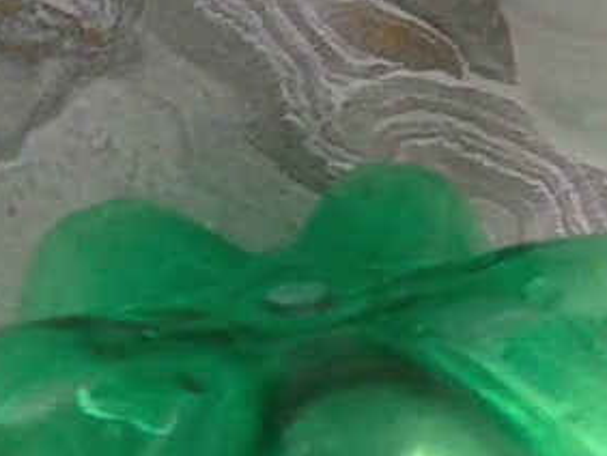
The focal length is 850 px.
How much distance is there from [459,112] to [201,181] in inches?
1.17

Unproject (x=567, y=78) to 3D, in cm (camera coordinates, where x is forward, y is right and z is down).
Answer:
(7.2, 2.2, -1.3)

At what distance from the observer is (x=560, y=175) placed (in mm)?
100

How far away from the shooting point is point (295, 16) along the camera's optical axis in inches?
3.40

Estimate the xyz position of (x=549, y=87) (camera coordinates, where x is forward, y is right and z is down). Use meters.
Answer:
(0.075, 0.022, -0.012)

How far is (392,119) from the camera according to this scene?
9.3 centimetres

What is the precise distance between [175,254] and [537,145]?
0.044m

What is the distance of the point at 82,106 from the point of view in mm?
83

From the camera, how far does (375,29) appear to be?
0.292ft

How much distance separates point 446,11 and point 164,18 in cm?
3.0

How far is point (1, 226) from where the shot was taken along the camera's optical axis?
0.278 feet

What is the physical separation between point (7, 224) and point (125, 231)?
12mm

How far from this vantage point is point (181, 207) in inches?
3.52

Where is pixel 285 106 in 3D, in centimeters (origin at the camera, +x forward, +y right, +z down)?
(8.9, -0.2, -1.3)

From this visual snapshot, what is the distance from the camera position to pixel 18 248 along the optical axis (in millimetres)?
86

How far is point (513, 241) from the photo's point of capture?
0.102m
